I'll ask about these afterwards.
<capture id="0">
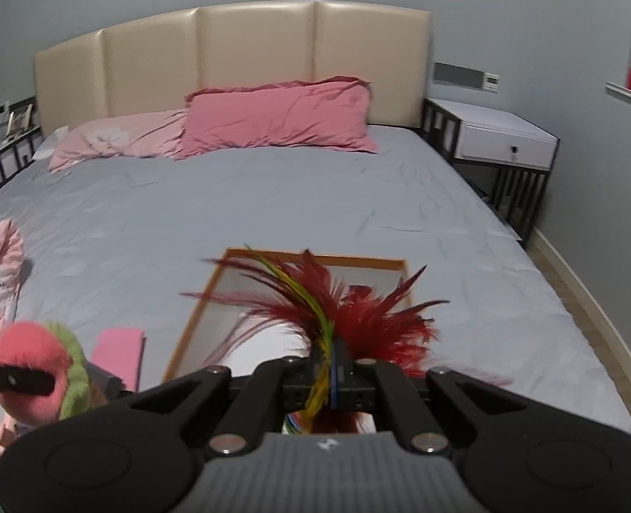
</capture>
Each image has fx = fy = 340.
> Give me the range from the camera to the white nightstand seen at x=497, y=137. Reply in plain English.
In camera coordinates, the white nightstand seen at x=497, y=137 has a depth of 34.6 in.
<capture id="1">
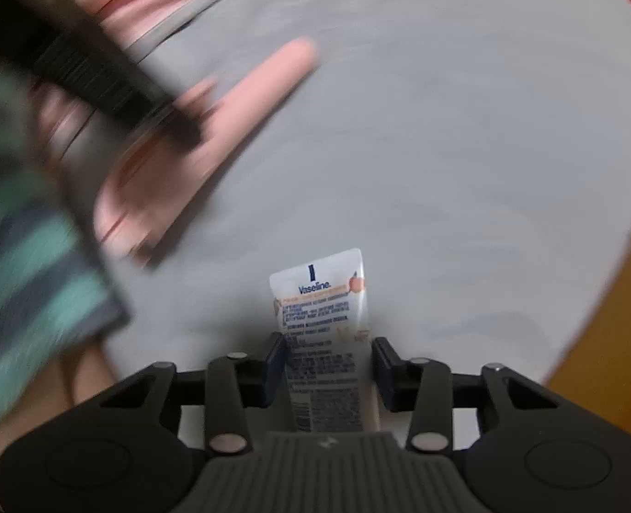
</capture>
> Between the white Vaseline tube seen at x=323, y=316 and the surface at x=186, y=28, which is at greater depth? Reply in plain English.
Depth comparison of the white Vaseline tube seen at x=323, y=316 and the surface at x=186, y=28: the farther is the surface at x=186, y=28.
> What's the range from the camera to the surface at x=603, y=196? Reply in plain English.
The distance between the lens and the surface at x=603, y=196 is 6.5 in.
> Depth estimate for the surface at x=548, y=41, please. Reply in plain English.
From the viewpoint of this photo, the surface at x=548, y=41 is 8.1 in away.
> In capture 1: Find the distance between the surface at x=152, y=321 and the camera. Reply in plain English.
From where the picture was taken, the surface at x=152, y=321 is about 6.1 in away.
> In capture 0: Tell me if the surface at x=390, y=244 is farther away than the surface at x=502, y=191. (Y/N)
N
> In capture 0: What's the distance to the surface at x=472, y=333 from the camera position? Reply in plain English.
The image puts the surface at x=472, y=333 at a depth of 15.7 in.
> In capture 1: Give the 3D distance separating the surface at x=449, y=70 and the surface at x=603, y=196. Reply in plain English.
The Euclidean distance from the surface at x=449, y=70 to the surface at x=603, y=196 measures 5.3 in.
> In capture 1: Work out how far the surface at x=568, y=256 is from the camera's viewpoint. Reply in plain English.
Measured from the camera, the surface at x=568, y=256 is 6.1 in away.
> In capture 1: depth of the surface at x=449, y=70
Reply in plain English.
The surface at x=449, y=70 has a depth from the camera of 7.5 in.
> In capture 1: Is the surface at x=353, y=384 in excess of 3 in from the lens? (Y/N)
Y
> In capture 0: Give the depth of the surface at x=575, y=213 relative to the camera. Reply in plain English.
The depth of the surface at x=575, y=213 is 36.7 in.
